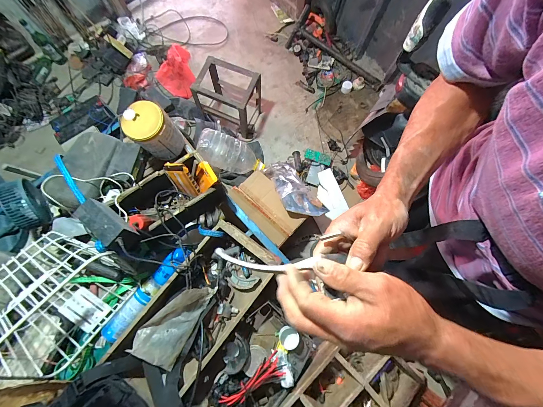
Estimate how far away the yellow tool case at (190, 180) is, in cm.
79.3
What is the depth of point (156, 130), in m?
0.768
